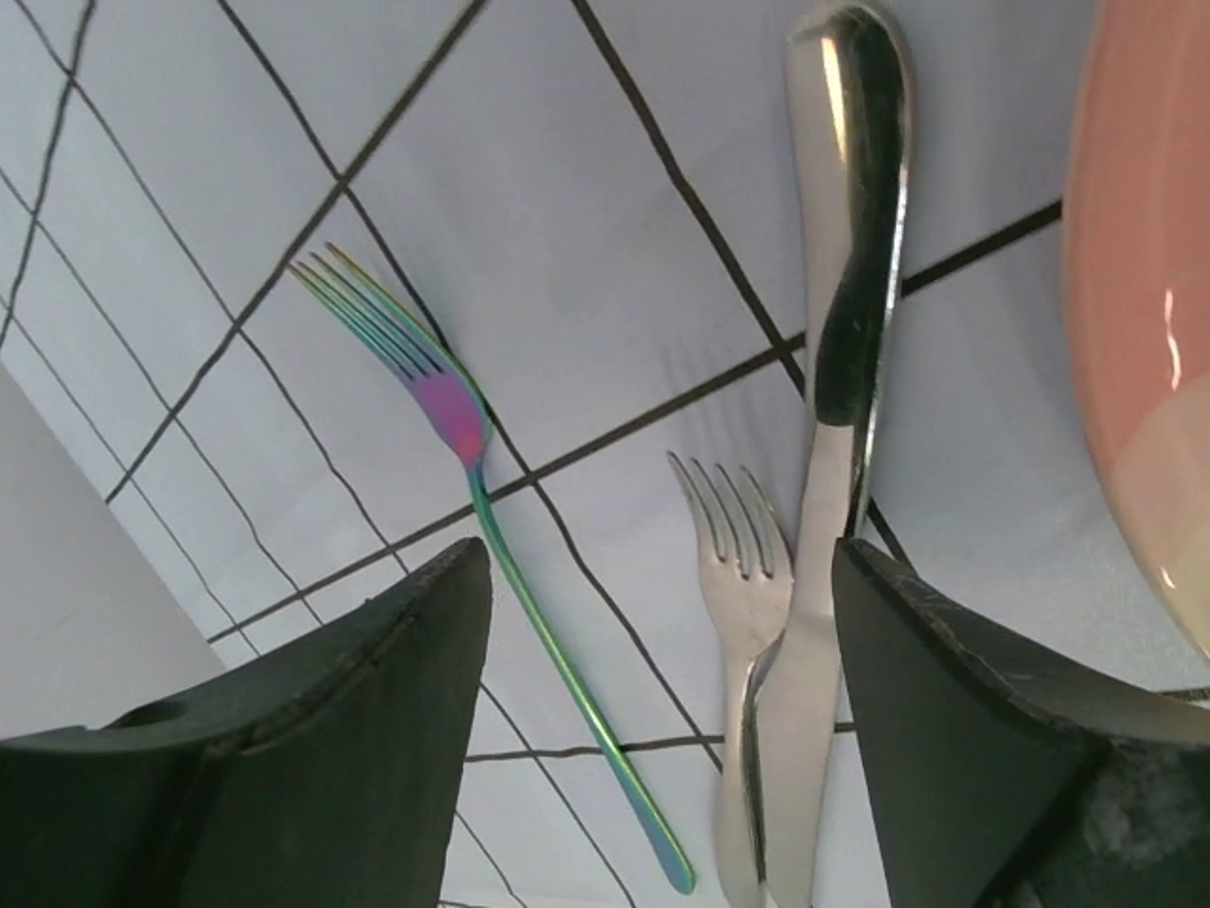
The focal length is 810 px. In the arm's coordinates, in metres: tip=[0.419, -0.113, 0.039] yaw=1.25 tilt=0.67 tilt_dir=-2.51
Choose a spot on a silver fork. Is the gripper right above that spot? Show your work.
Silver fork: at (745, 568)
Spot straight below the gripper: (729, 489)
Gap right in the picture ≈ 0.004 m
Gap up in the picture ≈ -0.020 m
Picture right, in the arm's axes = (cos(yaw), sin(yaw)) = (cos(1.25), sin(1.25)) = (0.315, 0.949)
Picture up, in the arm's axes = (-sin(yaw), cos(yaw)) = (-0.949, 0.315)
Move = gap right * picture right + gap up * picture up = 0.004 * (0.315, 0.949) + (-0.020) * (-0.949, 0.315) = (0.020, -0.003) m
Goal = tip + move = (0.419, -0.113) + (0.020, -0.003) = (0.439, -0.116) m
Distance to move = sqrt(0.020^2 + (-0.003)^2) = 0.02022 m
Lined up (within 0.02 m)? 0.02022 >= 0.02, so no
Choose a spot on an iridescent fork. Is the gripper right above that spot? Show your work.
Iridescent fork: at (345, 288)
Spot straight below the gripper: (729, 489)
Gap right in the picture ≈ -0.103 m
Gap up in the picture ≈ 0.028 m
Picture right, in the arm's axes = (cos(yaw), sin(yaw)) = (cos(1.25), sin(1.25)) = (0.315, 0.949)
Picture up, in the arm's axes = (-sin(yaw), cos(yaw)) = (-0.949, 0.315)
Move = gap right * picture right + gap up * picture up = -0.103 * (0.315, 0.949) + 0.028 * (-0.949, 0.315) = (-0.059, -0.089) m
Goal = tip + move = (0.419, -0.113) + (-0.059, -0.089) = (0.360, -0.202) m
Distance to move = sqrt((-0.059)^2 + (-0.089)^2) = 0.107 m
Lined up (within 0.02 m)? 0.107 >= 0.02, so no
